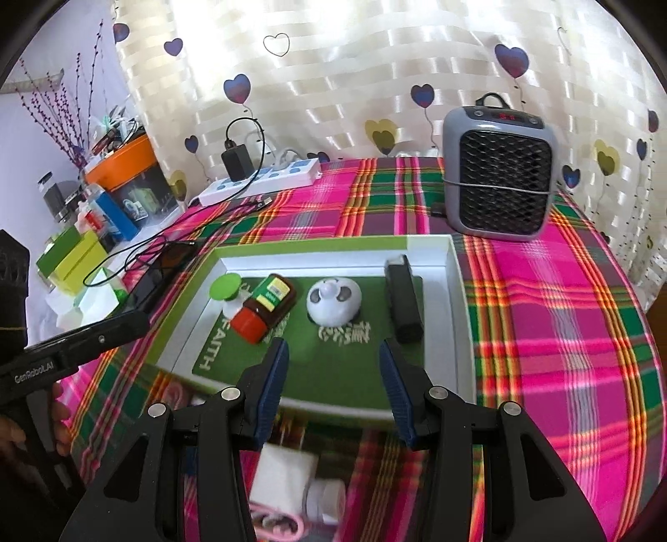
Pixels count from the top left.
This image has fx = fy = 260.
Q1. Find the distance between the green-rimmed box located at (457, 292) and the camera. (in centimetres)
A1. about 16.7 centimetres

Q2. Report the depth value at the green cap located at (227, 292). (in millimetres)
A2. about 209 millimetres

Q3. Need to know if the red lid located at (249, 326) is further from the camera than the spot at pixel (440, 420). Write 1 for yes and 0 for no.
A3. 1

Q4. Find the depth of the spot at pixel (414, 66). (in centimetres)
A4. about 29.5 centimetres

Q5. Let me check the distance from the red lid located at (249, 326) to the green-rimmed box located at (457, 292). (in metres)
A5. about 0.155 metres

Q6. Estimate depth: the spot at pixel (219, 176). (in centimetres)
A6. about 55.6 centimetres

